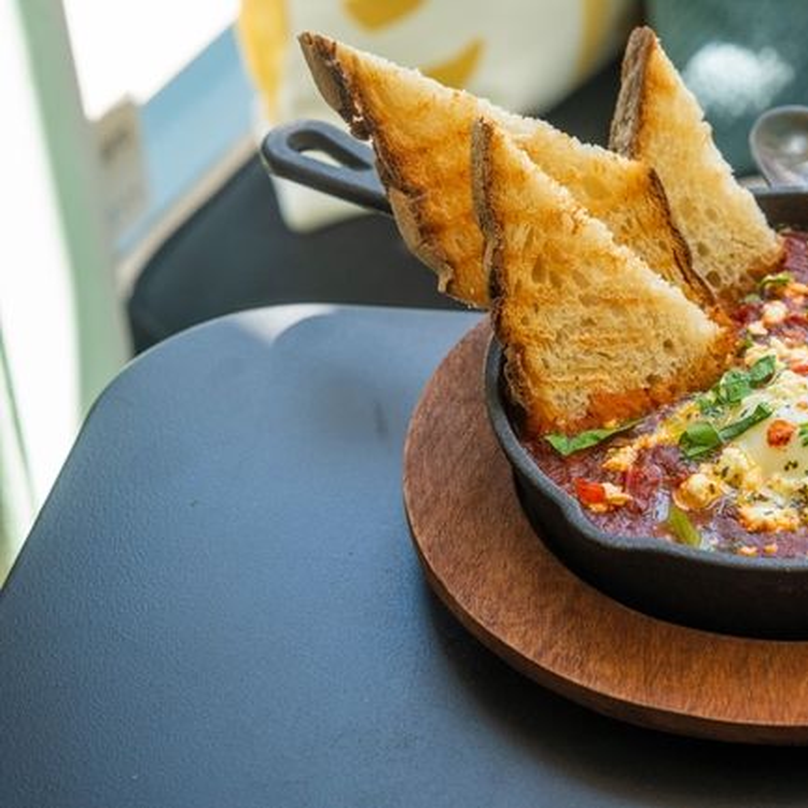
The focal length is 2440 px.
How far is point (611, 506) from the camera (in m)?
0.589
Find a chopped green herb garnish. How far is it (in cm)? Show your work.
Position in the image: (585, 439)
Endpoints: (549, 445), (637, 422)
Apparent size = √((637 − 549)² + (445 − 422)²) = 91 px
True size ≈ 2.3 cm
Depth = focal length × true size ÷ apparent size = 2440 × 2.3 ÷ 91 = 61.7 cm
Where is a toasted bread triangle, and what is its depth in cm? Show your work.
Position in the image: (441, 168)
Endpoints: (310, 71), (710, 292)
Apparent size = √((710 − 310)² + (292 − 71)²) = 457 px
True size ≈ 11.8 cm
Depth = focal length × true size ÷ apparent size = 2440 × 11.8 ÷ 457 = 63.0 cm
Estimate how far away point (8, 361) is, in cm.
89.9
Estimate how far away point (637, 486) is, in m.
0.595
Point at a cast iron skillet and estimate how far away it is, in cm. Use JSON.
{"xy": [795, 579], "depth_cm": 55.4}
